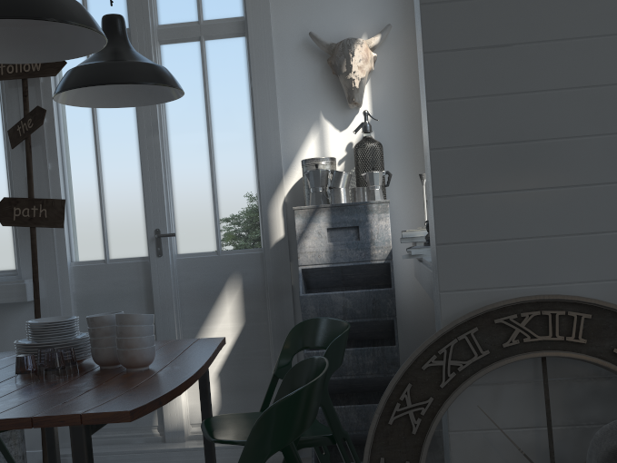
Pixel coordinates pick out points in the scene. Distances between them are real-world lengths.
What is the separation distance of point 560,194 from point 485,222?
240 millimetres

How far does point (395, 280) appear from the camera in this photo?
4864mm

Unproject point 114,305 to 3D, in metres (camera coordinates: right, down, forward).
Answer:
(-1.22, 0.47, 5.06)

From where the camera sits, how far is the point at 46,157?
504 centimetres

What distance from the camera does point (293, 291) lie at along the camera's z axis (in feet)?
16.2

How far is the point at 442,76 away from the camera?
2.51 m

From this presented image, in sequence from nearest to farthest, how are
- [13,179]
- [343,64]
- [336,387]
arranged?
[336,387] → [343,64] → [13,179]

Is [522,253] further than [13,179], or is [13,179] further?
[13,179]

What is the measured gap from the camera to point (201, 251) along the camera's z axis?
503 cm

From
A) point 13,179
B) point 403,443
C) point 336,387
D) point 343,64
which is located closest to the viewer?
point 403,443

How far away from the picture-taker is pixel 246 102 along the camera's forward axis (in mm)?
5005

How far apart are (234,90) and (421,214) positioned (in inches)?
54.1

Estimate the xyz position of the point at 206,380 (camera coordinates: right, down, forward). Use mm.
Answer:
(-478, 702, 3751)

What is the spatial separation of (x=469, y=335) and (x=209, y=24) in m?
3.20

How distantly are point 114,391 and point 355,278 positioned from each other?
206 cm

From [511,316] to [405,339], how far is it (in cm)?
246

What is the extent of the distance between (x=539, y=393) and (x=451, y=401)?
11.9 inches

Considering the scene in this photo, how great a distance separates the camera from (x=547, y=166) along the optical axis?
8.16 feet

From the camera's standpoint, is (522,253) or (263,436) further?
(522,253)

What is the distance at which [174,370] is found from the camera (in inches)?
113

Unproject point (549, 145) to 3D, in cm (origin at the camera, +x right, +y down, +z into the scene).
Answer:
(74, -26, 249)

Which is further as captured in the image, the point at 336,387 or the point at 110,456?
the point at 110,456

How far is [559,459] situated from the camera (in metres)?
2.48
